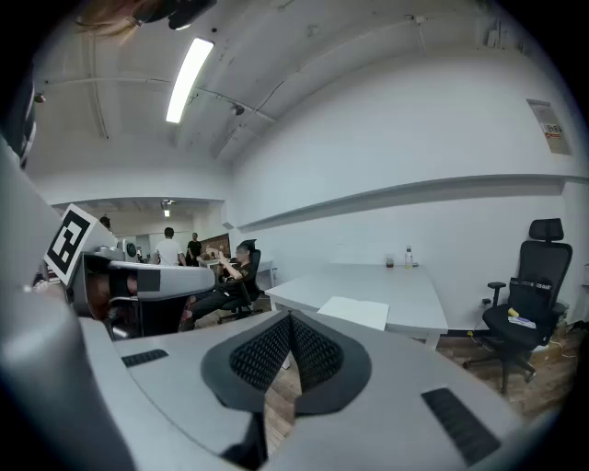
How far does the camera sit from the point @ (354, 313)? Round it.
approx. 0.5 metres
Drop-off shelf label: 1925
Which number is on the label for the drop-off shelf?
The drop-off shelf label is 1925.
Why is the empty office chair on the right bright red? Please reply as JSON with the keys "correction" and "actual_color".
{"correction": "The empty office chair on the right isn't red.", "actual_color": "black"}
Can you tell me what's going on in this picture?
It's a fisheye view past a grey gripper with black textured pads into a white-walled workspace, with a white table, an empty black office chair, and a few people in the background.
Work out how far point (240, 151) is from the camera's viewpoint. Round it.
approx. 2.6 metres
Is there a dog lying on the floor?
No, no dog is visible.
